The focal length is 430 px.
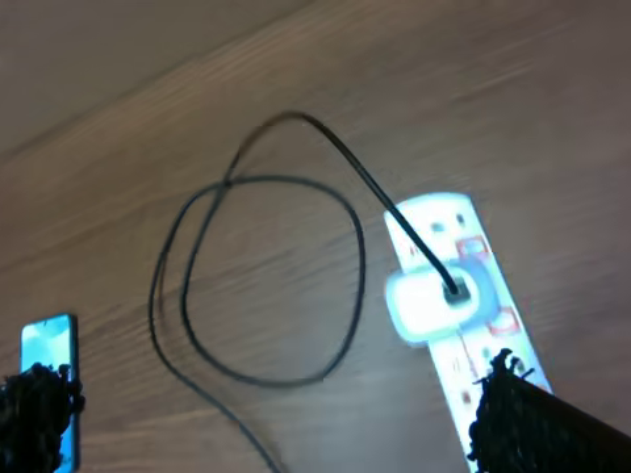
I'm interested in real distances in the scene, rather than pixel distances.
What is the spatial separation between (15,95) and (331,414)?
1.668 ft

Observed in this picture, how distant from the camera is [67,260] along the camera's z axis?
18.27 inches

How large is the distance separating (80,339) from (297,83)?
1.154 feet

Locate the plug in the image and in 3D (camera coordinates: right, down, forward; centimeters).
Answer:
(427, 301), at (7.3, 4.3, 28.9)

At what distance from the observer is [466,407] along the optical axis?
0.974ft

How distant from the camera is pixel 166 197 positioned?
0.45 metres

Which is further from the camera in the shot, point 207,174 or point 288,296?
point 207,174

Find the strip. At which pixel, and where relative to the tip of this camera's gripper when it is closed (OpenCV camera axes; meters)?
(455, 373), offset (0.104, 0.060, 0.209)

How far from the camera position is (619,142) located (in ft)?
1.10

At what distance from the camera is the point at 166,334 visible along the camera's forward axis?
40.4 centimetres

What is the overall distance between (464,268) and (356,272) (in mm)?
101

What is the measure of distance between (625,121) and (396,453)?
0.988 feet

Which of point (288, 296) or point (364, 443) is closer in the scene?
point (364, 443)

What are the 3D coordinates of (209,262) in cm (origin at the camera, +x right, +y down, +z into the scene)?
(-10.4, 2.5, 41.0)

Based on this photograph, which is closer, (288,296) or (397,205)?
(397,205)

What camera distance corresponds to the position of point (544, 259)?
32.9 centimetres

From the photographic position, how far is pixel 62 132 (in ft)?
1.71

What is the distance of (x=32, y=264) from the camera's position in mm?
480

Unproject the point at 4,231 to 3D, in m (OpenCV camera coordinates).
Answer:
(-0.397, -0.006, 0.508)
